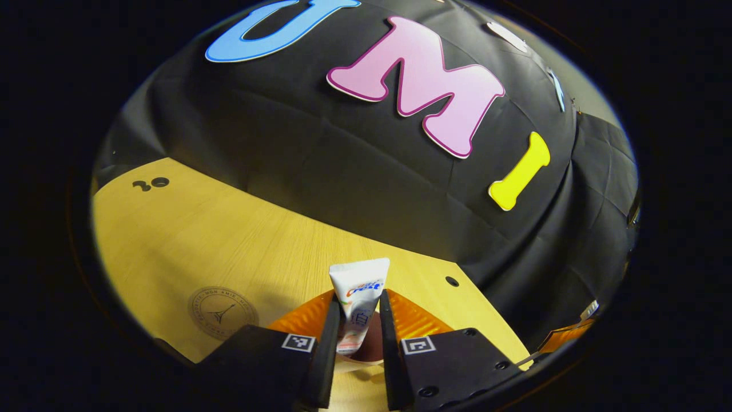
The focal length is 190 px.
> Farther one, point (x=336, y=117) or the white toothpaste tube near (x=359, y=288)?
Point (x=336, y=117) is further away.
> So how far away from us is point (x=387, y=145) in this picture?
344 mm from the camera.
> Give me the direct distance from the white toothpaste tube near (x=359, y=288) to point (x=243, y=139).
Somewhere around 401 mm.
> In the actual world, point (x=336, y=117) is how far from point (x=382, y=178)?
They're about 176 mm apart.
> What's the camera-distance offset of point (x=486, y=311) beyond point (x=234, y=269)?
185 mm behind.
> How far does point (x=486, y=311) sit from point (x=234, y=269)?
I'd say 632 mm.
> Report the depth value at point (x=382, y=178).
389 mm, roughly.
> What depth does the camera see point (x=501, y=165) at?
Around 387 mm.
